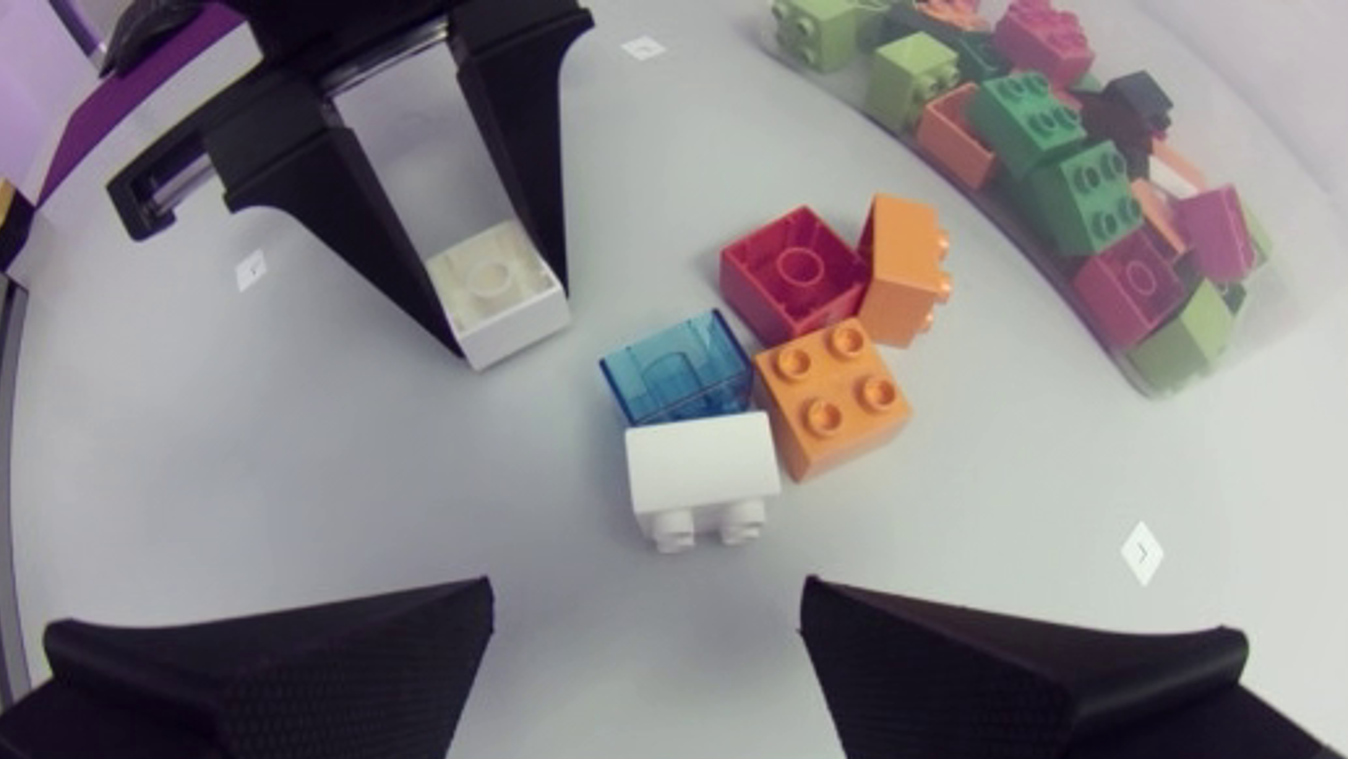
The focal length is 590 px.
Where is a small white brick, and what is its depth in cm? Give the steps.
Location: (697, 460)
Endpoints: (631, 493), (778, 473)
Size in the image = √((778 - 631)² + (493 - 473)²) = 148 px
True size ≈ 3.2 cm
Distance = focal length · true size / size in the image = 590 · 3.2 / 148 = 12.8 cm
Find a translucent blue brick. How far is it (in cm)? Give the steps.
Location: (681, 376)
Endpoints: (622, 404), (745, 353)
Size in the image = √((745 - 622)² + (404 - 353)²) = 133 px
True size ≈ 3.3 cm
Distance = focal length · true size / size in the image = 590 · 3.3 / 133 = 14.6 cm
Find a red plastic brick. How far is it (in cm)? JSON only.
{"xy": [791, 272], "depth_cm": 16.1}
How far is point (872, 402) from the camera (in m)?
0.14
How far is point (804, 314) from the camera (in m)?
0.16
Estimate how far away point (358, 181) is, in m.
0.12
